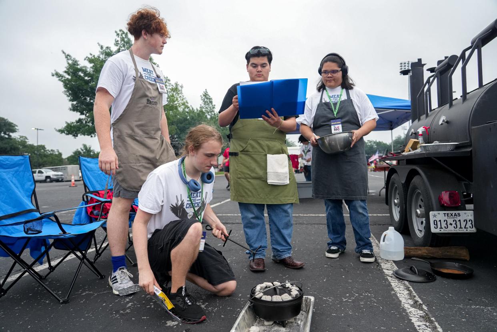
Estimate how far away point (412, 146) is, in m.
4.227
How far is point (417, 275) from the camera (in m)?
2.783
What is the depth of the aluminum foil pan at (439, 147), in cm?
311.7
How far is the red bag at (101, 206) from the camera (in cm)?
344.3
